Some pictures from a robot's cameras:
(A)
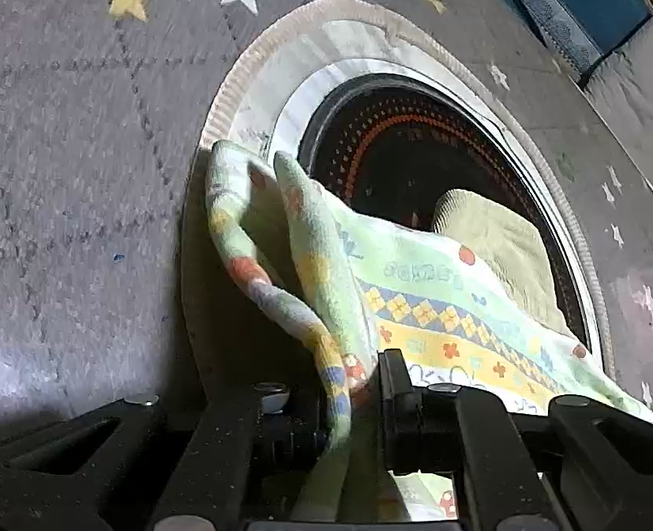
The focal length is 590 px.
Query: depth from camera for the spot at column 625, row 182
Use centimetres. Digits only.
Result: 55.5
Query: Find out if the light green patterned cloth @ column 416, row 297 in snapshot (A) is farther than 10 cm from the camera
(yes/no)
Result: Yes
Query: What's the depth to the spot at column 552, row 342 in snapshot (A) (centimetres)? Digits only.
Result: 26.7
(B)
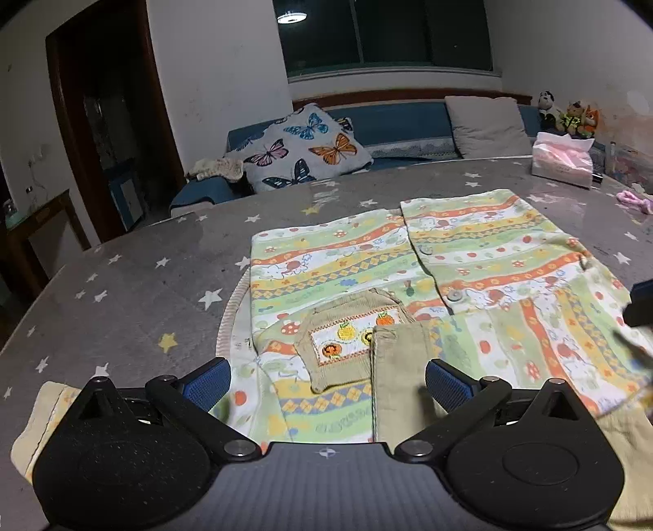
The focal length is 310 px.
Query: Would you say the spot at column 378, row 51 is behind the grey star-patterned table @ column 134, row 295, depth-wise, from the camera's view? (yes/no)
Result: Yes
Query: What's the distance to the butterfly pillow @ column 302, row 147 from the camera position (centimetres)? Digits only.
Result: 139.3
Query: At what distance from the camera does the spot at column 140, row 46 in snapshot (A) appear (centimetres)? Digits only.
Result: 18.8
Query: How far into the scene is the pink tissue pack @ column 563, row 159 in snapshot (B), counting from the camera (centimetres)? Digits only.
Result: 38.2
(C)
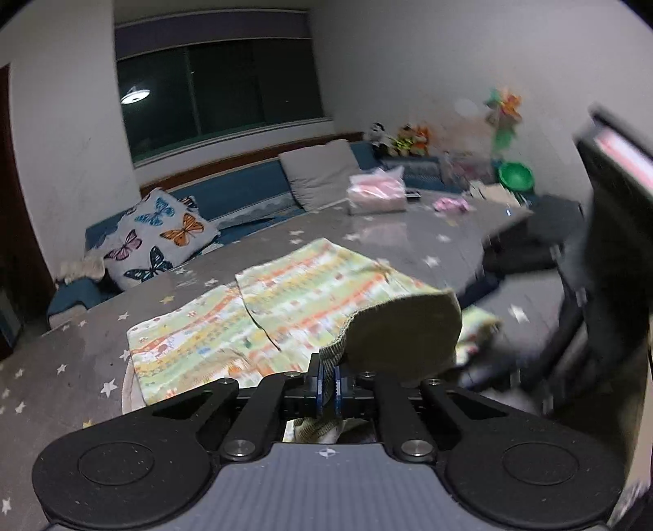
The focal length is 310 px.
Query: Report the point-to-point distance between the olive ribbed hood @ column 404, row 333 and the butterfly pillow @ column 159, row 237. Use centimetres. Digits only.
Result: 152.5
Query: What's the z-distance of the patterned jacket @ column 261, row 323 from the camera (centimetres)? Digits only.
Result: 33.6
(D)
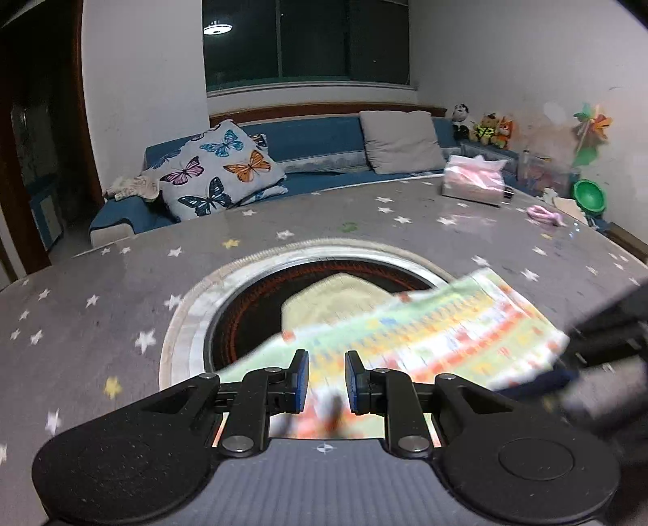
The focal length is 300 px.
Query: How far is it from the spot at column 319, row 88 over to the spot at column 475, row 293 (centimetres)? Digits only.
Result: 251.5
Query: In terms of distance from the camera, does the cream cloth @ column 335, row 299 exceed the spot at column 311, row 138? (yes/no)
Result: No
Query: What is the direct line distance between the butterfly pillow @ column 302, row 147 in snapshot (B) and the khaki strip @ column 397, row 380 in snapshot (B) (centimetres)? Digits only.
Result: 144.3
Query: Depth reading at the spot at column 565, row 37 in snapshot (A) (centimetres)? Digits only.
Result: 178.4
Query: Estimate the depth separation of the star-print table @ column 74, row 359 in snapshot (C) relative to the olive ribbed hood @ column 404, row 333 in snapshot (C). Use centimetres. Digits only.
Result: 15.8
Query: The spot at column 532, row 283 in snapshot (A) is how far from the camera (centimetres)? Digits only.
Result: 30.7
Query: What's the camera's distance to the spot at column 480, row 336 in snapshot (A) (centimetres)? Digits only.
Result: 22.1
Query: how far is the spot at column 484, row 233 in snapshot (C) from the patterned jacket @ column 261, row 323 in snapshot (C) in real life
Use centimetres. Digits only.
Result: 38.7
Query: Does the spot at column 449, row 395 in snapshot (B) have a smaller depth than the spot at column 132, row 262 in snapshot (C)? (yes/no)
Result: Yes
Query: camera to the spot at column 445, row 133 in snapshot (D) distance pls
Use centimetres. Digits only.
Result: 208.4
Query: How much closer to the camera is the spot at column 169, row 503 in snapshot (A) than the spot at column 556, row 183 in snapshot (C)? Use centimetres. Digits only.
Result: 143.1
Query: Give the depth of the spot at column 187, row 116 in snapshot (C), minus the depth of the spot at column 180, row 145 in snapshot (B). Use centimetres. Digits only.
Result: 53.2
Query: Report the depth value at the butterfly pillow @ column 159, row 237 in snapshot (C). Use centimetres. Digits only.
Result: 135.8
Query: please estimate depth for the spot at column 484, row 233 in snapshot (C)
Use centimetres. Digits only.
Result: 46.4
